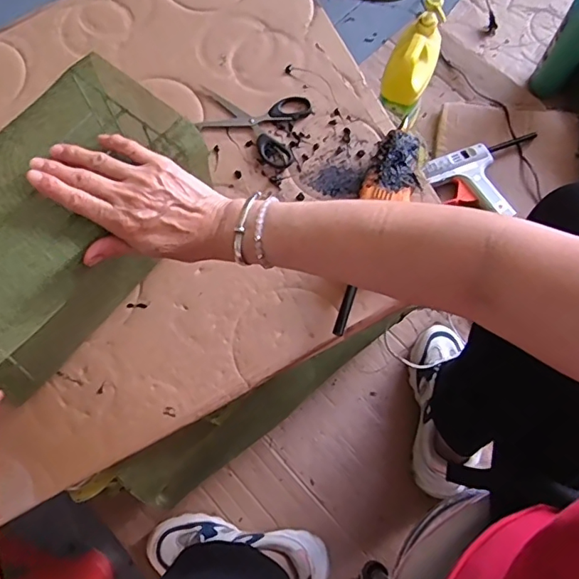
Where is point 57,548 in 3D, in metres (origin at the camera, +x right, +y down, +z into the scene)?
(-0.355, 0.396, 0.785)

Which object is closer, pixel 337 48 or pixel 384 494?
pixel 337 48

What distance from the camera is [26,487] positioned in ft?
1.590

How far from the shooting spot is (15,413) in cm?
50.5

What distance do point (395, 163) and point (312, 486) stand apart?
1.691 ft

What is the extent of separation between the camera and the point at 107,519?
2.552ft

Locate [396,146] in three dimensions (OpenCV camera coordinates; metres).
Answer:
(0.117, -0.157, 0.544)

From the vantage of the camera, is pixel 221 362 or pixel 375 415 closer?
pixel 221 362

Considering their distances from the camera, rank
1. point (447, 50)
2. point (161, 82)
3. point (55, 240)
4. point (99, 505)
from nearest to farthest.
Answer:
point (55, 240), point (161, 82), point (99, 505), point (447, 50)

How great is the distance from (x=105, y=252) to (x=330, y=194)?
0.264 metres

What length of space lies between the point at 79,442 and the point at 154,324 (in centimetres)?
13.4

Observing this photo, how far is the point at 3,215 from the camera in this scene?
0.410m

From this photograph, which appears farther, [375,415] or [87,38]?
[375,415]

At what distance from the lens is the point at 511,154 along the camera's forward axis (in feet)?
3.104

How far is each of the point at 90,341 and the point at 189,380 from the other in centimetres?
11.4

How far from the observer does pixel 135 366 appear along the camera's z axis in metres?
0.520

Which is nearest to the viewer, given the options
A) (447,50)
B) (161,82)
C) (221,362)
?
(221,362)

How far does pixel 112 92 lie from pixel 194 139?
0.087 meters

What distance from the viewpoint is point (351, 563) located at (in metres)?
0.755

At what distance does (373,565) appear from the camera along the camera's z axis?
0.732m

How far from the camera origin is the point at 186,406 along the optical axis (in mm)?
506

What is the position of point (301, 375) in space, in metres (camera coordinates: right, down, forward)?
(0.016, 0.109, 0.644)

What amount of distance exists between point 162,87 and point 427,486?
0.671m
